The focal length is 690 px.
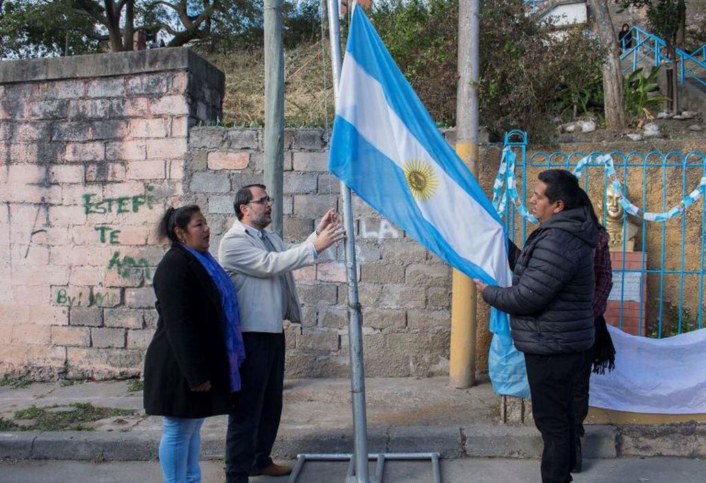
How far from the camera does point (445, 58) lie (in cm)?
764

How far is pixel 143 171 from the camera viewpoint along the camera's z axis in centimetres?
650

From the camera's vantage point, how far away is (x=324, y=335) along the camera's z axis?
6.27 metres

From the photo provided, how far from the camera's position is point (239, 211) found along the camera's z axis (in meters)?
4.07

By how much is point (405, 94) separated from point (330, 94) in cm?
696

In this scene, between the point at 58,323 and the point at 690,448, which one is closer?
the point at 690,448

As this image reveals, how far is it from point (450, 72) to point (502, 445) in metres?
4.21

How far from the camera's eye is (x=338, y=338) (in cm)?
626

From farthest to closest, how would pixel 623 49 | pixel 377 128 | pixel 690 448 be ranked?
pixel 623 49, pixel 690 448, pixel 377 128

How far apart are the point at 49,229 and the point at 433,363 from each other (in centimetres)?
391

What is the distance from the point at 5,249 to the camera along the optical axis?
268 inches

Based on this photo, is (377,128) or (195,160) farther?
(195,160)

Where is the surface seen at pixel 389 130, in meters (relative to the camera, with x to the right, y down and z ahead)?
(0.20, -0.62, 3.82)

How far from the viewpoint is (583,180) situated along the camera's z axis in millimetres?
6246

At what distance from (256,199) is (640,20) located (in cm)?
1922

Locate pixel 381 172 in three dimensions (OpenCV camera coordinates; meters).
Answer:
(0.16, -0.38, 3.76)

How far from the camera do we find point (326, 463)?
462 centimetres

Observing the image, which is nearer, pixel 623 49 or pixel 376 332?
pixel 376 332

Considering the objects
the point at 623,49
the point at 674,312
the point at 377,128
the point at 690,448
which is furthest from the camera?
the point at 623,49

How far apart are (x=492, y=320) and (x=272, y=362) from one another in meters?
1.32

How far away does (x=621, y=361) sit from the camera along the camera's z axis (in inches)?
190

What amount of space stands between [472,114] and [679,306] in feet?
8.03

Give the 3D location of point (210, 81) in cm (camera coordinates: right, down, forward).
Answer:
(-144, -162, 696)
